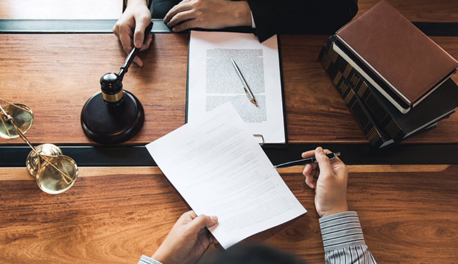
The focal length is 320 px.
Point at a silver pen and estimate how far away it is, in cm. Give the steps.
Position in the image: (244, 84)
Endpoints: (230, 58), (256, 105)
Size in the image = √((256 - 230)² + (105 - 58)²) = 54 px
Real size ≈ 12.5 cm
Distance = focal length · real size / size in the image = 320 · 12.5 / 54 = 74.1 cm
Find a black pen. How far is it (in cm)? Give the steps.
Position in the image: (306, 160)
Endpoints: (273, 167), (339, 154)
Size in the image = √((339 - 273)² + (167 - 154)²) = 67 px
Real size ≈ 14.1 cm
Distance = focal length · real size / size in the image = 320 · 14.1 / 67 = 67.3 cm
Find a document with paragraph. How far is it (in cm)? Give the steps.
Position in the image: (225, 175)
Endpoints: (176, 129), (277, 225)
Size in the image = √((277 - 176)² + (225 - 129)²) = 139 px
Real size ≈ 29.0 cm
Distance = focal length · real size / size in the image = 320 · 29.0 / 139 = 66.8 cm
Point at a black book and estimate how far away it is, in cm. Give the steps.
Position in the image: (354, 102)
Endpoints: (322, 49), (383, 146)
Size in the image = √((383 - 322)² + (146 - 49)²) = 115 px
Real size ≈ 25.7 cm
Distance = focal length · real size / size in the image = 320 · 25.7 / 115 = 71.5 cm
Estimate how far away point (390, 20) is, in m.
0.676
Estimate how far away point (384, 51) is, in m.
0.655
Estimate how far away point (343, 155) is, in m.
0.704
